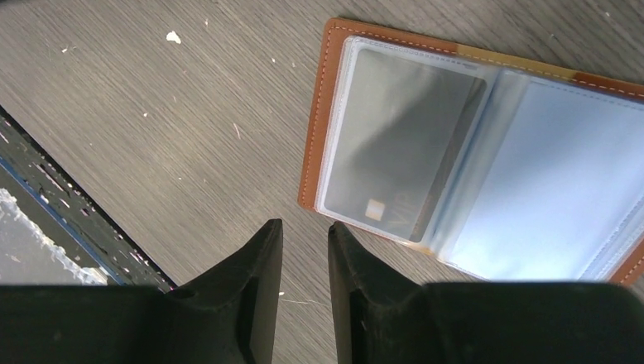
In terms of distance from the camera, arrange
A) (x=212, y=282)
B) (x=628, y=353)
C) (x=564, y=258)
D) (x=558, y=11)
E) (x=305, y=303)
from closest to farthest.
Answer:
(x=628, y=353) < (x=212, y=282) < (x=558, y=11) < (x=564, y=258) < (x=305, y=303)

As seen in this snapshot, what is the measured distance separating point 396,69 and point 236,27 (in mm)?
90

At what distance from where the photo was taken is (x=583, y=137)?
0.136 m

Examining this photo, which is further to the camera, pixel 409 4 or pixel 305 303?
pixel 305 303

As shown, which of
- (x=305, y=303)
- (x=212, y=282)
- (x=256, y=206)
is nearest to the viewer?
(x=212, y=282)

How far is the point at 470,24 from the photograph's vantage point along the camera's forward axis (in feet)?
0.474

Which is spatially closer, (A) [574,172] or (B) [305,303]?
(A) [574,172]

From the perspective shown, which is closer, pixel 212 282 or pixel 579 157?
pixel 212 282

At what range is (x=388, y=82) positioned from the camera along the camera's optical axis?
15.5 cm

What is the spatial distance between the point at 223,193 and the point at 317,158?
0.084 m

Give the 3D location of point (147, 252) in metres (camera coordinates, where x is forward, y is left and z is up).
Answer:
(0.314, 0.156, -0.063)

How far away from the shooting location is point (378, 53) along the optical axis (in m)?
0.152

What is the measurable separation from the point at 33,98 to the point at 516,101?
35.1 cm

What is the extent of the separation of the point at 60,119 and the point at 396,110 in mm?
278

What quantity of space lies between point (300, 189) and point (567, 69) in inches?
5.38

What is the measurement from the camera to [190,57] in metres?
0.206

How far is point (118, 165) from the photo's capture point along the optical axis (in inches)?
10.98

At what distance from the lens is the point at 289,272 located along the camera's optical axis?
0.249 meters

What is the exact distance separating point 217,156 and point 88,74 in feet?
0.383

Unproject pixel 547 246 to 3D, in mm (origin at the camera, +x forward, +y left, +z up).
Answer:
(158, -98, -28)

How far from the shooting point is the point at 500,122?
0.145m

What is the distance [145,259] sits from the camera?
1.054ft

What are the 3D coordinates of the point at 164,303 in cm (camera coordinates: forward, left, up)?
(3.8, 1.7, -1.3)
